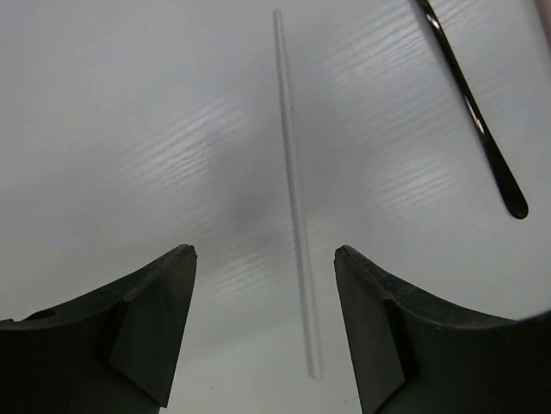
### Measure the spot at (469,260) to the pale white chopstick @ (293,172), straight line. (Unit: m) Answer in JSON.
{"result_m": 0.131}

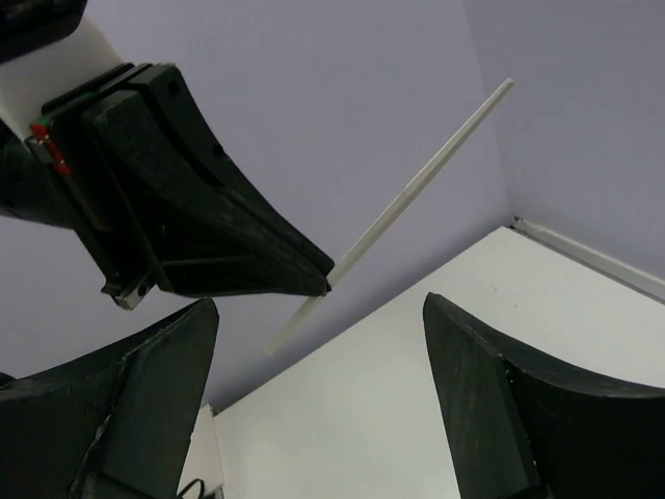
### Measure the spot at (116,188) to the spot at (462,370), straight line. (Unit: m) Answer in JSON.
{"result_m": 0.149}

